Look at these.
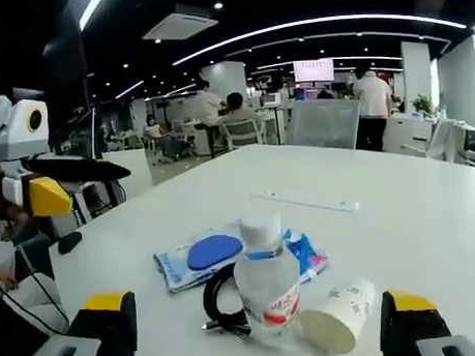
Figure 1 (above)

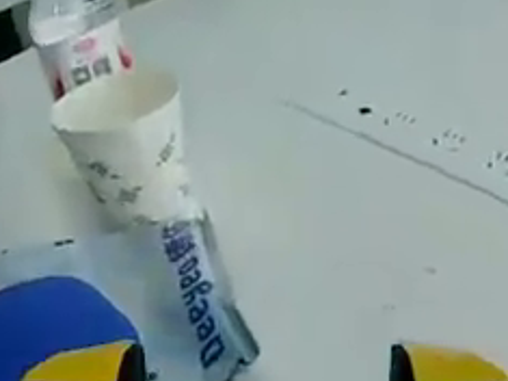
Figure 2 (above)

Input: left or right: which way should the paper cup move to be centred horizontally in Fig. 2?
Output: right
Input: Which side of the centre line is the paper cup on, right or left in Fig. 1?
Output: right
